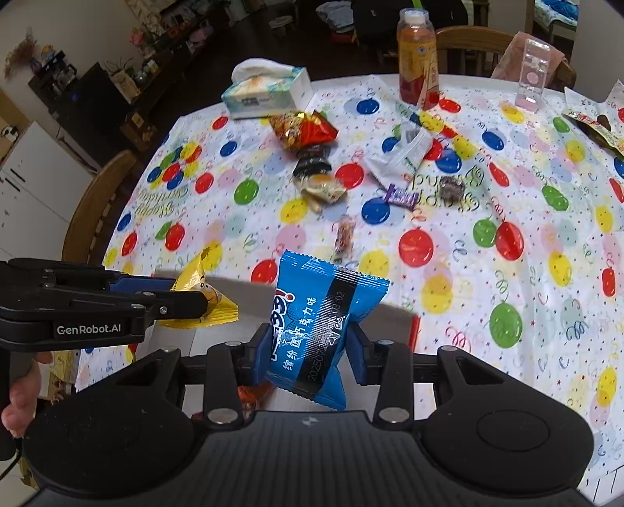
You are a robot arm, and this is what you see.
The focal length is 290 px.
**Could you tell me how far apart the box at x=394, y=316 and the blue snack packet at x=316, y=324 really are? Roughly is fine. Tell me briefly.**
Estimated: 4 inches.

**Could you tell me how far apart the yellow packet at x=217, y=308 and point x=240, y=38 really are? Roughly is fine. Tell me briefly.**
Estimated: 150 inches.

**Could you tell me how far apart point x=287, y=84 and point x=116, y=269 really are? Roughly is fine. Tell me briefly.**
Estimated: 19 inches.

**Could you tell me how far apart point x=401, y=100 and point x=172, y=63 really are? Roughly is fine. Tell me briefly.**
Estimated: 120 inches.

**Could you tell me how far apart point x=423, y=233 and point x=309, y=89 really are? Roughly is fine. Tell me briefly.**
Estimated: 15 inches.

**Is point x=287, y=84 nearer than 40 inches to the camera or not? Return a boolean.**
true

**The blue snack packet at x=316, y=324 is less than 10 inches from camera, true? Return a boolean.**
true

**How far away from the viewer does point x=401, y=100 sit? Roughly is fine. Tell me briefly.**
I'd estimate 17 inches.

